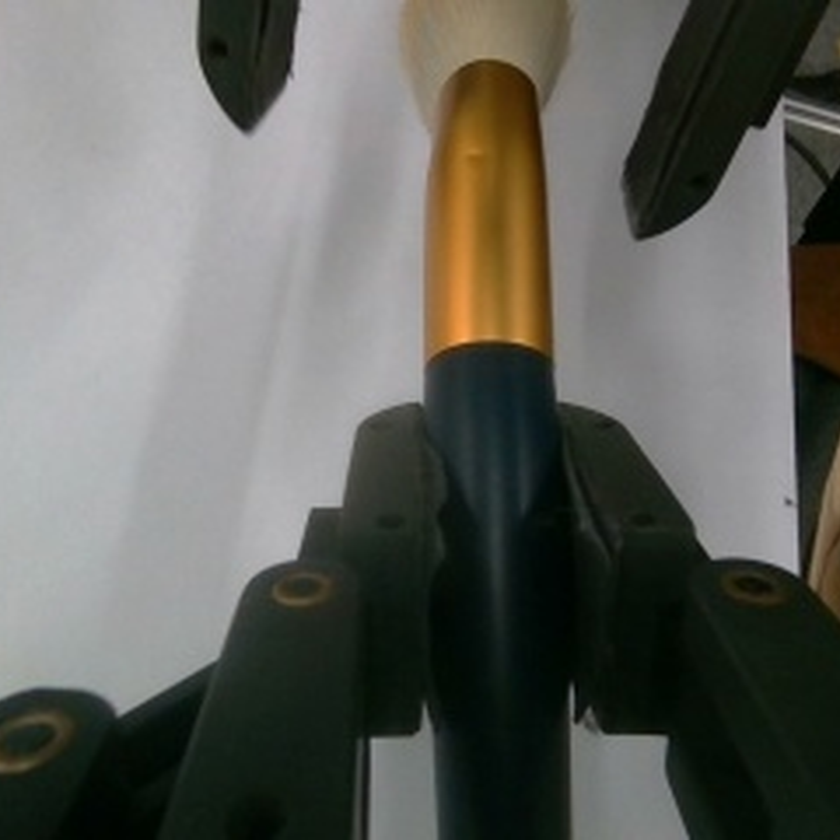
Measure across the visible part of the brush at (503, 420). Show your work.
Actual span ≈ 1.4 cm
Edges: (428, 420), (558, 420)
Span in pixels = 558 − 428 = 130 px
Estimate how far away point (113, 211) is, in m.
0.173
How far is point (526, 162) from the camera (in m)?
0.096
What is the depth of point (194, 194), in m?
0.180
